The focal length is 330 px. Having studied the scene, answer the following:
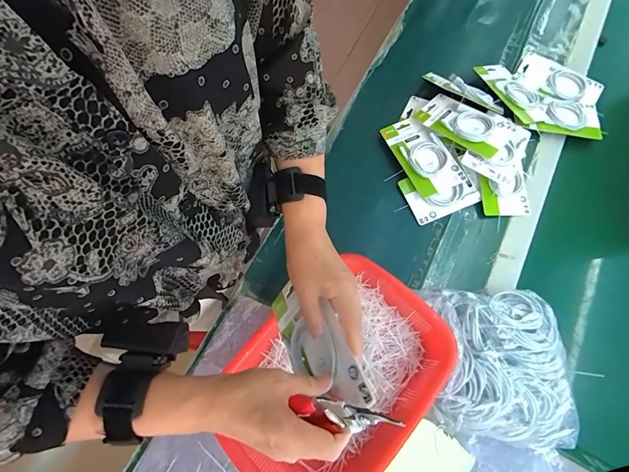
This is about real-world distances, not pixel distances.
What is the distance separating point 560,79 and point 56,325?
3.259 feet

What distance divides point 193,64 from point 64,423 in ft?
0.90

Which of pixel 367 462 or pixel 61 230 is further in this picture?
pixel 367 462

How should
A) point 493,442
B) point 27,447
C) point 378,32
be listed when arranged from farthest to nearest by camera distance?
point 378,32, point 493,442, point 27,447

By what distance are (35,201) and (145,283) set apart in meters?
0.11

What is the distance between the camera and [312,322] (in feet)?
1.14

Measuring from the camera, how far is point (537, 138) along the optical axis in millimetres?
695

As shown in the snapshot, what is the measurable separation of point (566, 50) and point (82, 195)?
3.414 ft

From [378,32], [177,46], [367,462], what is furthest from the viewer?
[378,32]

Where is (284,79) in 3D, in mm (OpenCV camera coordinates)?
(-30, -156, 329)

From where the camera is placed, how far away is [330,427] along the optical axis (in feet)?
0.95

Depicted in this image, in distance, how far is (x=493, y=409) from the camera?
464 millimetres

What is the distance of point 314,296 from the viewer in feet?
1.10

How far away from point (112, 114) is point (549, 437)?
0.68 m

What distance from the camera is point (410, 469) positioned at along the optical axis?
1.416ft

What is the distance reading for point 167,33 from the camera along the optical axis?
0.17 m

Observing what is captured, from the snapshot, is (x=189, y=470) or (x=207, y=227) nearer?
(x=207, y=227)

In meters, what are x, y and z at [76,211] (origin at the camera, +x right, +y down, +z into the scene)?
(-0.130, -0.014, 0.180)

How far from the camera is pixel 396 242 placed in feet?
2.13

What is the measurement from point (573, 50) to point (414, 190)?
1.865 feet

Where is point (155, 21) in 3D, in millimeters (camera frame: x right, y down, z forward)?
(-81, -109, 167)

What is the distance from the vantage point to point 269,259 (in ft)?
2.04

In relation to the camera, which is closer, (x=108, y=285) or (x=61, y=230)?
(x=61, y=230)
